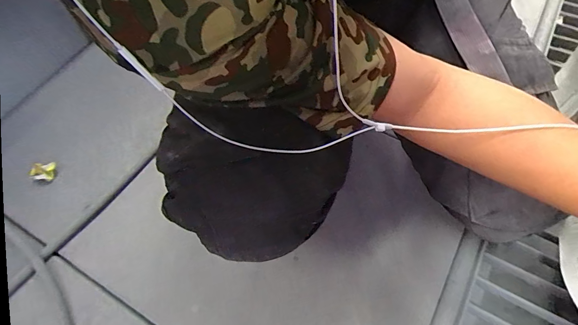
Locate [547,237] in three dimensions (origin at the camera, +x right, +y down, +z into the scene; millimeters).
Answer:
(469, 136, 625)

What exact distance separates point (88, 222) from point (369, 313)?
0.524 meters

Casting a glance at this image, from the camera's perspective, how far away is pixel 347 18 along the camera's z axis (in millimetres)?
285

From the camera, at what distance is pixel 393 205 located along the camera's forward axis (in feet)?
2.030

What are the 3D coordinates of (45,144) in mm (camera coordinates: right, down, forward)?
(-487, -37, 689)

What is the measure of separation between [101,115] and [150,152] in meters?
0.159

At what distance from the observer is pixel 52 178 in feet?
2.201

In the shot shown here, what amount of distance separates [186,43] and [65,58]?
0.727 m

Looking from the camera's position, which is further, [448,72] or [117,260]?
[117,260]

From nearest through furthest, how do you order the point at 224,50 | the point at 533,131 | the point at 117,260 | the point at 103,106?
the point at 224,50, the point at 533,131, the point at 117,260, the point at 103,106

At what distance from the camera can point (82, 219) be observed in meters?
0.646

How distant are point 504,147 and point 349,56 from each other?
161 millimetres

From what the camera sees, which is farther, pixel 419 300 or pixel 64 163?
pixel 64 163

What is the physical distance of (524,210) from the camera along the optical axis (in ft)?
1.328

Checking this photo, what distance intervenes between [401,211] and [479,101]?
33.4 centimetres

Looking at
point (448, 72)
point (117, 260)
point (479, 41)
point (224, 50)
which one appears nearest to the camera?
point (224, 50)

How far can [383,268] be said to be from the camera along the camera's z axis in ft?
1.878

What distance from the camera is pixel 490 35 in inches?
15.31

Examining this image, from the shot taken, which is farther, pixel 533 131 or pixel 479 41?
pixel 479 41

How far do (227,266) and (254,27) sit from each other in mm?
475

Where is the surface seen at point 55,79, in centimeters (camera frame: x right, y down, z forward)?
(-50.3, -18.0, 74.4)

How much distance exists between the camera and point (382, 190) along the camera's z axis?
0.630 meters

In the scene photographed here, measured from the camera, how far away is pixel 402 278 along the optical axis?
56.6 cm
